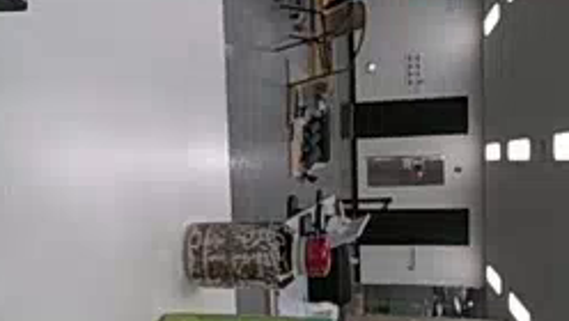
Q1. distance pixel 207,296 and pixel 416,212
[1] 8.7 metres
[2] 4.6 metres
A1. [1] 8.7 metres

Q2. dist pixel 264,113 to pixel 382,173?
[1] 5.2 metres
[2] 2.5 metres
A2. [1] 5.2 metres

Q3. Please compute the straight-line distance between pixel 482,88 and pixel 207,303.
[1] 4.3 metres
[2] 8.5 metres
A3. [2] 8.5 metres

